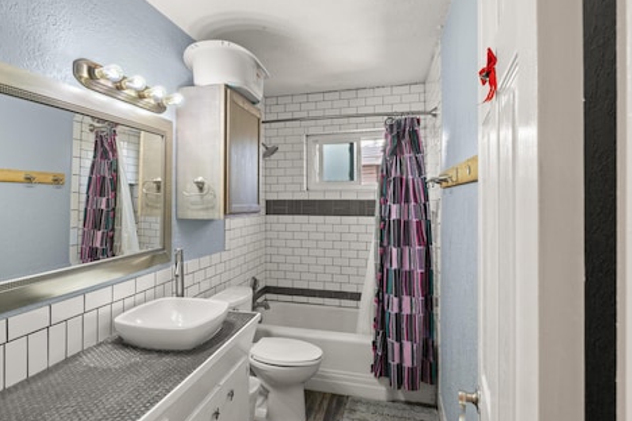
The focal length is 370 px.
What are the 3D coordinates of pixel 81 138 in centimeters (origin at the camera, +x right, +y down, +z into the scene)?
(-100, -31, 147)

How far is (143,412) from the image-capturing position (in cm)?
107

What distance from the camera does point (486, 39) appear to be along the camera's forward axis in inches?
34.5

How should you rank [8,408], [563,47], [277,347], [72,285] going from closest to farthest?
[563,47]
[8,408]
[72,285]
[277,347]

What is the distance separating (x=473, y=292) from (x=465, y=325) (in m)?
0.25

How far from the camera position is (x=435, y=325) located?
2790 millimetres

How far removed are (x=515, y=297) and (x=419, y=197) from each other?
7.22 feet

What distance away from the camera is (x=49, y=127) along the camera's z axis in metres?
1.31

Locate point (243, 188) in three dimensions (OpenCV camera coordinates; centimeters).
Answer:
(-48, -14, 234)

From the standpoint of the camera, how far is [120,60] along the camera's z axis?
167 cm

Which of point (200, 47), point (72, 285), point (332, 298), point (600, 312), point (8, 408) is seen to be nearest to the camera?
point (600, 312)

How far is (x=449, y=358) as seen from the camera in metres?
2.29

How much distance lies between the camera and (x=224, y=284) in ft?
9.09

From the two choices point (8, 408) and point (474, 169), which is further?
point (474, 169)

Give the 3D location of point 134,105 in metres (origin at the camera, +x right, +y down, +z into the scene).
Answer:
(-0.91, -0.52, 1.75)

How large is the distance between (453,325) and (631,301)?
1.92 metres

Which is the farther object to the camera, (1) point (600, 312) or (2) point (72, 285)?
(2) point (72, 285)

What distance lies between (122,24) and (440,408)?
294cm

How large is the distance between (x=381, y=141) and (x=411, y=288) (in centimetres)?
149

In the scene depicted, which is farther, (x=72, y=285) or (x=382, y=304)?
(x=382, y=304)

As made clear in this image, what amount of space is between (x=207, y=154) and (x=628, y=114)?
1979mm

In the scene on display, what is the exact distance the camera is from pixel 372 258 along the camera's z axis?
308cm

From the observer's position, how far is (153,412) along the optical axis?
42.9 inches
